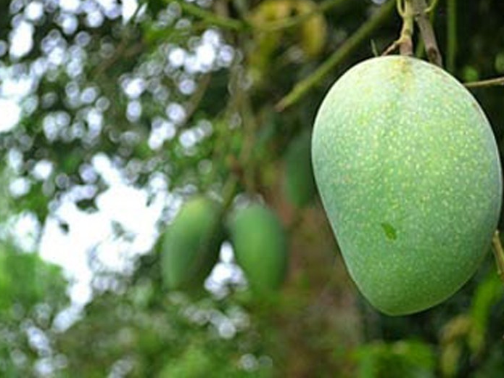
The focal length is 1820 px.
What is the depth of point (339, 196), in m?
0.938
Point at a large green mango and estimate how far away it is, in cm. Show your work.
Position in the image: (406, 180)
Edge pixels: (389, 58), (426, 306)
Apparent size = sqrt((426 - 389)^2 + (306 - 58)^2) = 251 px
Real size ≈ 12.7 cm
Depth = focal length * real size / apparent size = 1820 * 12.7 / 251 = 92.1 cm
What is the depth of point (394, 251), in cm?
92.0
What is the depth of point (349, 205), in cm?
93.4
